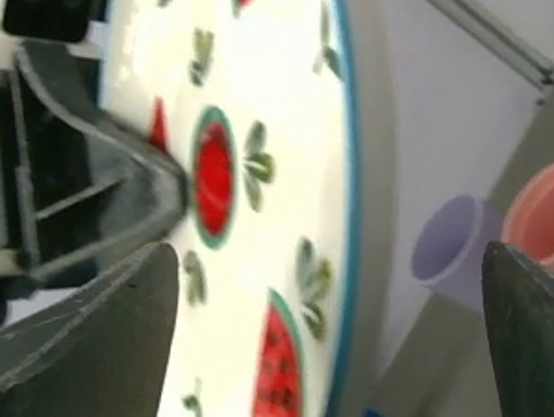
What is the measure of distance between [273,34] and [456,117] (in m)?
0.75

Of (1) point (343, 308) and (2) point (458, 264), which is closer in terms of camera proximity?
(1) point (343, 308)

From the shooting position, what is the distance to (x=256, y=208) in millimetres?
183

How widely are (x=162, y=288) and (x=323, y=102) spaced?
4.9cm

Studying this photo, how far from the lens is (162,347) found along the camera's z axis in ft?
0.45

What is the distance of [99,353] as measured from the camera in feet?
0.34

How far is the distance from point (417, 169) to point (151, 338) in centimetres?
77.8

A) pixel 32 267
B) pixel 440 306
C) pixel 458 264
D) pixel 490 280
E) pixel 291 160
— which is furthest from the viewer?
pixel 440 306

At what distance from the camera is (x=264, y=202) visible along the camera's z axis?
0.588 feet

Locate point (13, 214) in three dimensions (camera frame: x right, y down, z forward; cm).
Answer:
(-10.3, 0.2, 29.8)

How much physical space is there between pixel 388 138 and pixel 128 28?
174mm

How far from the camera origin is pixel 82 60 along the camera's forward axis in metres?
0.32

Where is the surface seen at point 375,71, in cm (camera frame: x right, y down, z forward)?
(1.6, -2.2, 11.5)

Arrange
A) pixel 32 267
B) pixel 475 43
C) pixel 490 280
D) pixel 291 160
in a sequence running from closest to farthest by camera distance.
pixel 490 280 → pixel 291 160 → pixel 32 267 → pixel 475 43

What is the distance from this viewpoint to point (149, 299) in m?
0.13

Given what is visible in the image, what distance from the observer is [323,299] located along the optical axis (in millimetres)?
149

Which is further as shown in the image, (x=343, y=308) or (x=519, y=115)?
(x=519, y=115)

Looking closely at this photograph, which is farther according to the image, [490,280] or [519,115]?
[519,115]

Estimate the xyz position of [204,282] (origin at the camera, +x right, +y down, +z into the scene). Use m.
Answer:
(-0.021, 0.022, 0.219)

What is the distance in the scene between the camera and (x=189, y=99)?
230 millimetres

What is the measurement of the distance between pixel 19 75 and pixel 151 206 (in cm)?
10.2

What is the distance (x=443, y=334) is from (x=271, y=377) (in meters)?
0.61

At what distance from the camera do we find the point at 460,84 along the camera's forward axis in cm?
87.7
